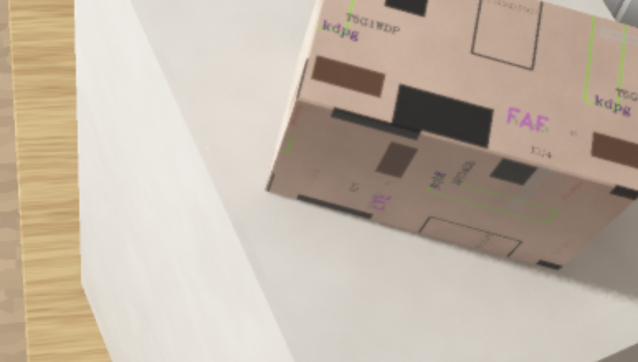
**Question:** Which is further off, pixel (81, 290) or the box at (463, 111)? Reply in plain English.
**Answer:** Between the box at (463, 111) and pixel (81, 290), the one that lies farther from the camera is pixel (81, 290).

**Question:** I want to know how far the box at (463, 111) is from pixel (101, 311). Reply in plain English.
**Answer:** The 3D distance between the box at (463, 111) and pixel (101, 311) comes to 59.0 cm.

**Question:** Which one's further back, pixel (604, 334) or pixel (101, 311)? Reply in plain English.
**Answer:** Of pixel (604, 334) and pixel (101, 311), the one with the larger depth is pixel (101, 311).

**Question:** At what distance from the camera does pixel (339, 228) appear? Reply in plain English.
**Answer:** The camera is separated from pixel (339, 228) by 43.8 cm.

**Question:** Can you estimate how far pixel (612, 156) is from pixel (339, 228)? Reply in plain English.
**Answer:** As the crow flies, pixel (339, 228) to pixel (612, 156) is 11.0 cm.

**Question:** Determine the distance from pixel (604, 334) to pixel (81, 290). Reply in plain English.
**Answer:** From pixel (604, 334) to pixel (81, 290) it is 62.6 cm.

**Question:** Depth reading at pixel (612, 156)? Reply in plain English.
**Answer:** The distance between the lens and pixel (612, 156) is 38.4 cm.

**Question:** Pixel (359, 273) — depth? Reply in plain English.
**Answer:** Pixel (359, 273) appears at a camera distance of 43.2 cm.

